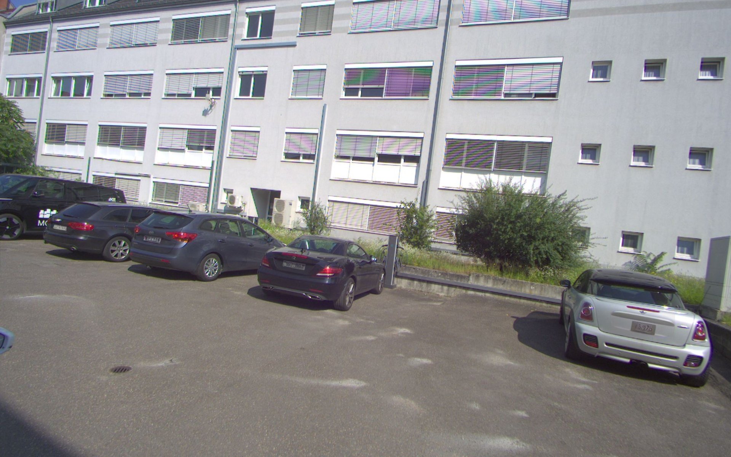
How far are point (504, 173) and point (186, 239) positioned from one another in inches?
488

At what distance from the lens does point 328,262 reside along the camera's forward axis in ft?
22.2

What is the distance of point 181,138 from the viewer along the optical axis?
845 inches

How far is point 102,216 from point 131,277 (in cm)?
231

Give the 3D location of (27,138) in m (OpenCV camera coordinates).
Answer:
(-21.20, -5.98, 23.43)

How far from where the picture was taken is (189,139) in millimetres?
21420

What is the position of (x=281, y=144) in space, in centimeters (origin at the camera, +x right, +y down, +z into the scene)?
(-435, -460, 1904)

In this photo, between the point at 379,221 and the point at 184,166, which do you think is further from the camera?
the point at 184,166

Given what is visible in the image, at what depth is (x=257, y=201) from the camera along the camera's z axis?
20247mm

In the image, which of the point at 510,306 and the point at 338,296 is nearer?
the point at 338,296

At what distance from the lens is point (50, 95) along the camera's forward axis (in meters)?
25.7

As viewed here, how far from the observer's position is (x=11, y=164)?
25461 millimetres

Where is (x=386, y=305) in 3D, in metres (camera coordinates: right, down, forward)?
(0.43, 1.43, 8.27)

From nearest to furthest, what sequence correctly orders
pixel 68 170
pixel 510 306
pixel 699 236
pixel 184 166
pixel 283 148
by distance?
pixel 510 306 < pixel 699 236 < pixel 283 148 < pixel 184 166 < pixel 68 170

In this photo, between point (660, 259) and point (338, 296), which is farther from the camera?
point (660, 259)

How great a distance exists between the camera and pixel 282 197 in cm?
1891

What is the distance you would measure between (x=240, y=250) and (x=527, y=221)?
7625mm

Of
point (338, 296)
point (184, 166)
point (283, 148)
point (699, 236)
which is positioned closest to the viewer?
point (338, 296)

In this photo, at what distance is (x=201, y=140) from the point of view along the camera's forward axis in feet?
70.9

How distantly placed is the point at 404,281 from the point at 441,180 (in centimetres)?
674

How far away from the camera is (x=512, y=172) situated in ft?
50.4

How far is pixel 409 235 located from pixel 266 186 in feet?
28.7

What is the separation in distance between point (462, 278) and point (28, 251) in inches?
453
